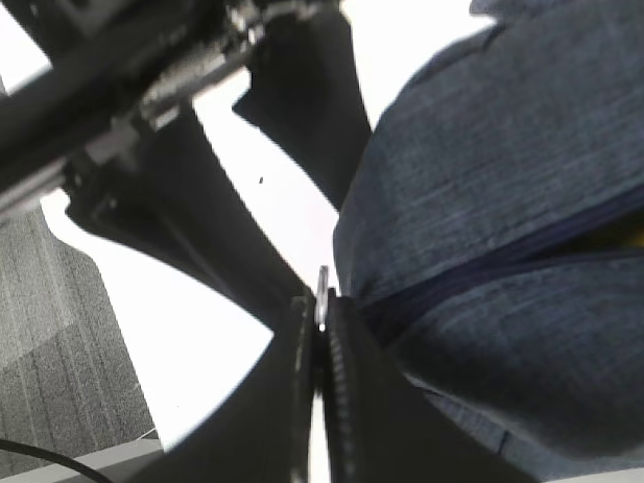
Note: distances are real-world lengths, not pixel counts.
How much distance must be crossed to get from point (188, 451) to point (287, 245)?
0.927 feet

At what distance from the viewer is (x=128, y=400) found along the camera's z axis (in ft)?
3.780

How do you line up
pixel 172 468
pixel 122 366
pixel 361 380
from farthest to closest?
pixel 122 366
pixel 361 380
pixel 172 468

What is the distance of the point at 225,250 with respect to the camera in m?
0.141

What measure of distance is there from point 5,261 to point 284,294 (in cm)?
154.2

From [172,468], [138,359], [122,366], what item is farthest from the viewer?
[122,366]

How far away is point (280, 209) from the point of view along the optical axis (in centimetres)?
36.1

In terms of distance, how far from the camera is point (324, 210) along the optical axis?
352 millimetres

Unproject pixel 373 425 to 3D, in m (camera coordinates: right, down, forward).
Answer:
(0.007, 0.025, 0.071)

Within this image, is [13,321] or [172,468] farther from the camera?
[13,321]

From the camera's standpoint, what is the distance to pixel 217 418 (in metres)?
0.073

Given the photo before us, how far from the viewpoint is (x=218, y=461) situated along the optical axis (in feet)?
0.205

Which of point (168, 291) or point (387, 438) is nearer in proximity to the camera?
point (387, 438)

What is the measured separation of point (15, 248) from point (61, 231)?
1.213 meters

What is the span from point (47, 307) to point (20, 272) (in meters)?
0.157

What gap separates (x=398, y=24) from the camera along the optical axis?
1.351 feet

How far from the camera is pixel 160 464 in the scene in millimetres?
62

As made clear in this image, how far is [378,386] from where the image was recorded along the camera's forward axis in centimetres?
8.1

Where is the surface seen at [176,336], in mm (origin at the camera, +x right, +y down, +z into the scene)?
(-95, 62, 341)

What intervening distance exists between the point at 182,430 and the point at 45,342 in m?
1.135

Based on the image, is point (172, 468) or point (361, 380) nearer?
point (172, 468)

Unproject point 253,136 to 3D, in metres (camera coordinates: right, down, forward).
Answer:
(-0.054, -0.082, 0.397)

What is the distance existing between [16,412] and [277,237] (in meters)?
1.159
